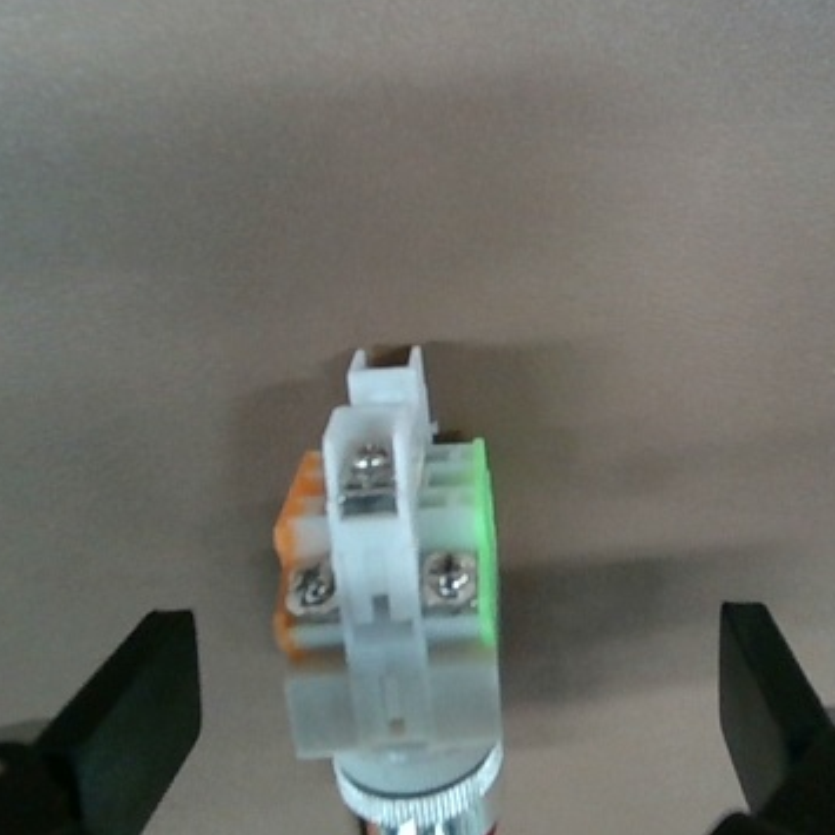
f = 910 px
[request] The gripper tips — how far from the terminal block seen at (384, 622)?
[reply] 4.5 cm in a straight line.
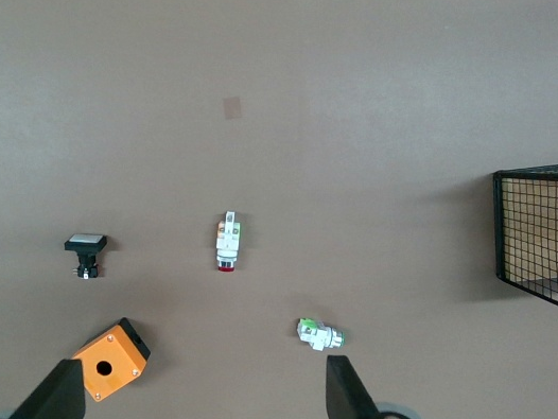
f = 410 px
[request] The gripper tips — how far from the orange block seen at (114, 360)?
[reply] 44.3 cm in a straight line.
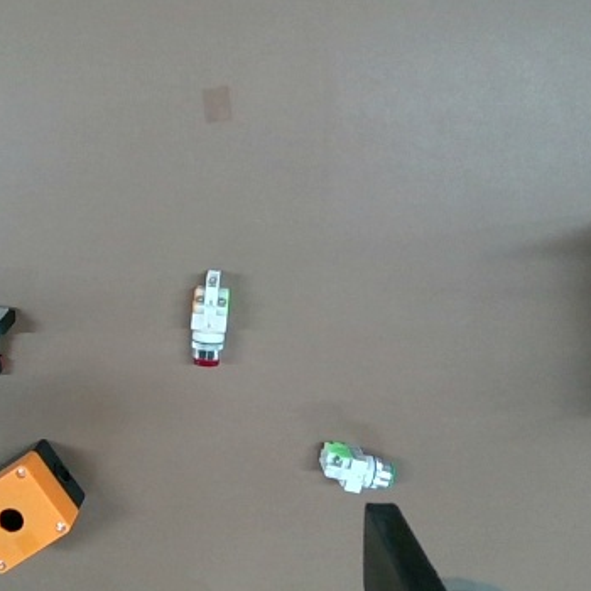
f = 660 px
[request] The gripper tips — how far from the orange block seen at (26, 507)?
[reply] 43.9 cm in a straight line.
